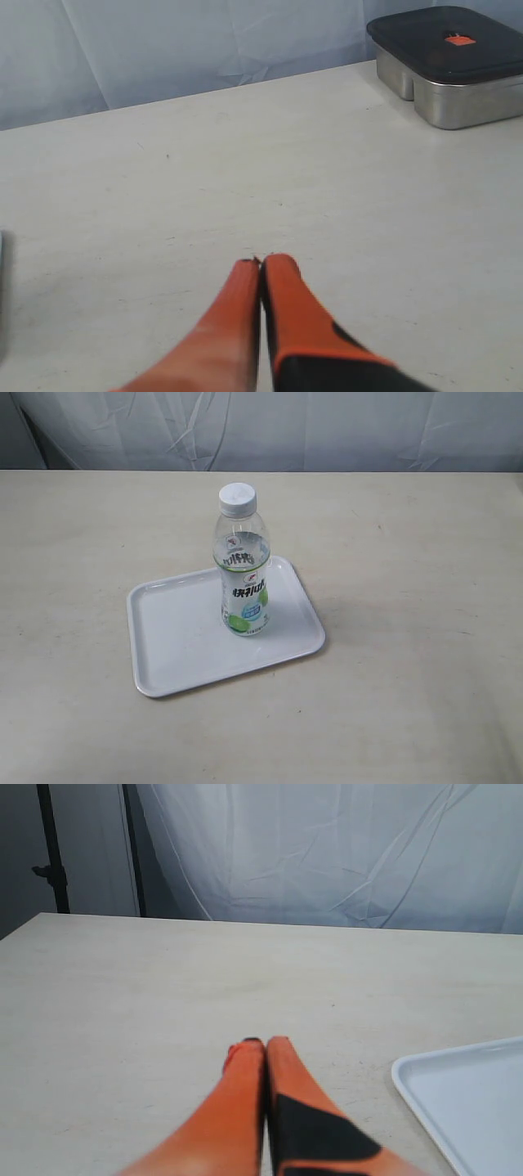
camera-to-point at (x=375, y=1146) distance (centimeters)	7
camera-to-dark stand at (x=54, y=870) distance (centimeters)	72
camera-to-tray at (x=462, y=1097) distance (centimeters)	37
